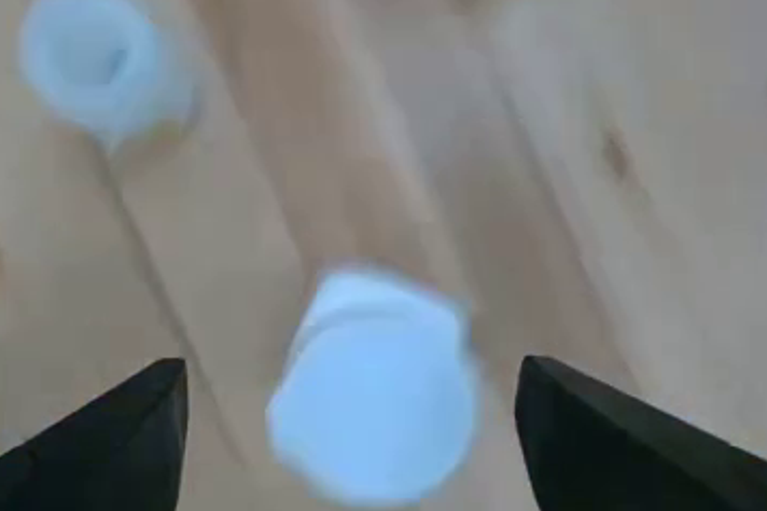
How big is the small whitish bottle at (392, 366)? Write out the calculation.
True size ≈ 5.2 cm
Opposite edges: (340, 503), (423, 288)
Size in pixels = √((423 - 340)² + (503 - 288)²) = 230 px
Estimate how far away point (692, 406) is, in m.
0.223
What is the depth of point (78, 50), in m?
0.159
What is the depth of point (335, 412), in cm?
13.9
